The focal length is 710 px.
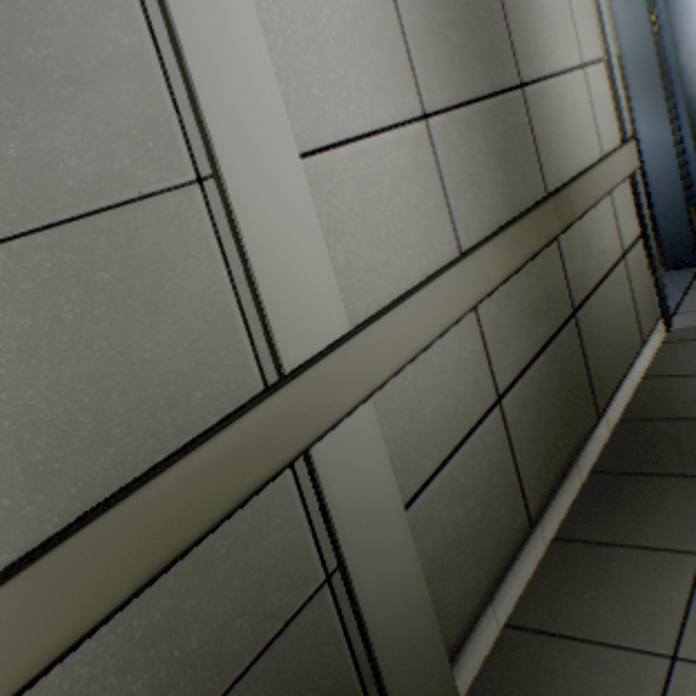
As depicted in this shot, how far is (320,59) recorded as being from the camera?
6.21ft

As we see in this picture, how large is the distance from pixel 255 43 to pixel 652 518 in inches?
86.2

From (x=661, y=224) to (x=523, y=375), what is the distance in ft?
10.7

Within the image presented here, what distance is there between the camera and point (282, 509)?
1618 mm

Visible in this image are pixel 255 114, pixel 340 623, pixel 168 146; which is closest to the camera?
pixel 168 146

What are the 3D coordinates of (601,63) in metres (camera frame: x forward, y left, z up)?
(4.06, -1.33, 1.54)

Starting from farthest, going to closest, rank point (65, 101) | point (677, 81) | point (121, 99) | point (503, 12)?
point (677, 81), point (503, 12), point (121, 99), point (65, 101)

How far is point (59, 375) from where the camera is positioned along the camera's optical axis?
116 centimetres

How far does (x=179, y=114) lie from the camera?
1.44 metres

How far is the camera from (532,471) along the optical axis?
280cm

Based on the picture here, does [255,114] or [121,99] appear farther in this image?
[255,114]

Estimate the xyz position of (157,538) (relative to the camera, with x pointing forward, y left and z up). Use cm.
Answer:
(126, 35, -34)

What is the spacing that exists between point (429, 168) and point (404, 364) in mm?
713

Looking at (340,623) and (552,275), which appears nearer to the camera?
(340,623)

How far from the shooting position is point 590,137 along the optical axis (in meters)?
3.77

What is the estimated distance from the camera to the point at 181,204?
1.43m

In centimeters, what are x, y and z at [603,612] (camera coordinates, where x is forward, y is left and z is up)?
(240, -76, -81)

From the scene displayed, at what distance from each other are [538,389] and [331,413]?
142 cm

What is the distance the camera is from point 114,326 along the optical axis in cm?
127

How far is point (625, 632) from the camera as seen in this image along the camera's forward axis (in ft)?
7.54

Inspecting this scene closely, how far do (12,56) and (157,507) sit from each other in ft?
2.72

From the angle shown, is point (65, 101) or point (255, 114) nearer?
point (65, 101)

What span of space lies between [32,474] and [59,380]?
6.4 inches
